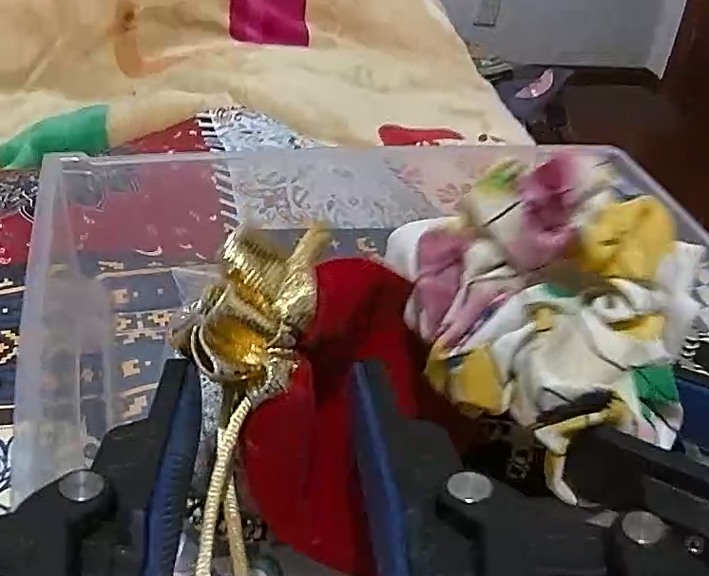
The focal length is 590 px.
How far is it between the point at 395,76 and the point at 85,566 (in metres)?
0.55

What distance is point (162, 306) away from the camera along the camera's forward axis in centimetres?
23.4

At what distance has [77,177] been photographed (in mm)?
176

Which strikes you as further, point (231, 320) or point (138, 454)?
point (231, 320)

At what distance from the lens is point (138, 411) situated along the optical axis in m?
0.19

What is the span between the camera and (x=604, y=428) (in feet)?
0.39

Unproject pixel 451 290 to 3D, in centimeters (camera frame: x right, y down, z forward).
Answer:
(2.3, 0.1, 13.8)

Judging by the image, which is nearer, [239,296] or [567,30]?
[239,296]

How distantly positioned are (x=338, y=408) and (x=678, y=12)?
89.84 inches

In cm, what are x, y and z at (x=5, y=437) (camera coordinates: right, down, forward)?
(-11.9, 5.6, 17.3)

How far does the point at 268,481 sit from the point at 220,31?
495mm

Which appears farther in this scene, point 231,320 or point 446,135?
point 446,135

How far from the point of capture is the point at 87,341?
21.0 centimetres

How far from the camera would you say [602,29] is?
1.78 metres

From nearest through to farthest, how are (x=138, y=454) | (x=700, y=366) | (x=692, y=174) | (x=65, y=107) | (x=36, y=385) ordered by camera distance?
(x=138, y=454) → (x=36, y=385) → (x=700, y=366) → (x=65, y=107) → (x=692, y=174)

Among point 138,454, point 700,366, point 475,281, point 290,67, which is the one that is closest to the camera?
point 138,454

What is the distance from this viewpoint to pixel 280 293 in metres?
0.13

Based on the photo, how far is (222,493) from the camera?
0.12 meters

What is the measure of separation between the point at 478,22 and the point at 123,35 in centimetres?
138.6

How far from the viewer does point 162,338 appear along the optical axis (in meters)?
0.22

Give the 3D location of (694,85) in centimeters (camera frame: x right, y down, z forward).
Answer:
(126.9, -69.1, 178.5)

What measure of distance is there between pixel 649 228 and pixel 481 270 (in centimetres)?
5.1

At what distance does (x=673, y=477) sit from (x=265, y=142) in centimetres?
32.2
